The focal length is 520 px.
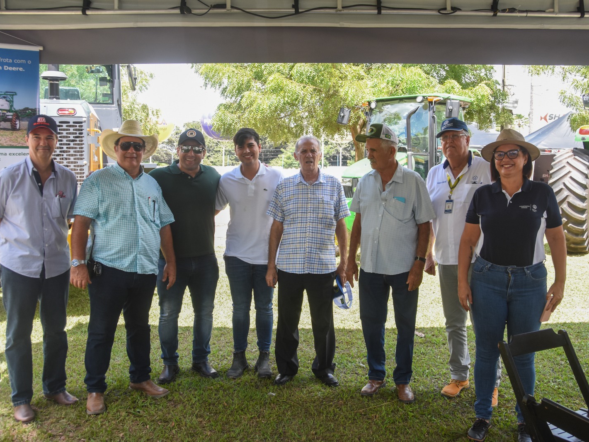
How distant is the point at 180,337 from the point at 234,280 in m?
1.56

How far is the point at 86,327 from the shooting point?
217 inches

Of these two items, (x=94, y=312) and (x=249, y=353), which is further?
(x=249, y=353)

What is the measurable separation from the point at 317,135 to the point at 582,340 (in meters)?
9.51

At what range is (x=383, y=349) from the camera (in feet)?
12.7

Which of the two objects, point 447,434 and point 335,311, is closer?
point 447,434

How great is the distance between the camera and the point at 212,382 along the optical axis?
408 cm

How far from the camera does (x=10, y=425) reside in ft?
11.3

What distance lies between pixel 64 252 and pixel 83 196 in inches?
16.5

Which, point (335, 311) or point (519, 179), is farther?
point (335, 311)

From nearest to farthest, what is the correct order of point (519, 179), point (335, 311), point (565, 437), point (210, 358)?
point (565, 437), point (519, 179), point (210, 358), point (335, 311)

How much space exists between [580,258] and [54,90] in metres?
8.85

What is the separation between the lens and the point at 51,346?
3642mm

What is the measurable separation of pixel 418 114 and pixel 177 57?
217 inches

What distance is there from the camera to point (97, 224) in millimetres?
3561

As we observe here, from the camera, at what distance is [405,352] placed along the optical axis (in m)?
3.71

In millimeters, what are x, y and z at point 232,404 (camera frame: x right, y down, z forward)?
(-443, 1320, 3755)

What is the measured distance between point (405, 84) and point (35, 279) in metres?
10.2

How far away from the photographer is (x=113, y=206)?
3549 mm

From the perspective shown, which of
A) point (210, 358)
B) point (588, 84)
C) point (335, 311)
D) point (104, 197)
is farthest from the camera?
point (588, 84)

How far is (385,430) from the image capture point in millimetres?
3400

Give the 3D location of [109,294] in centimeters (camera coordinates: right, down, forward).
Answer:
(-124, 49, 353)

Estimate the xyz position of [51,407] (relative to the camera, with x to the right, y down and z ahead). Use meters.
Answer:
(-1.69, 1.30, 3.67)
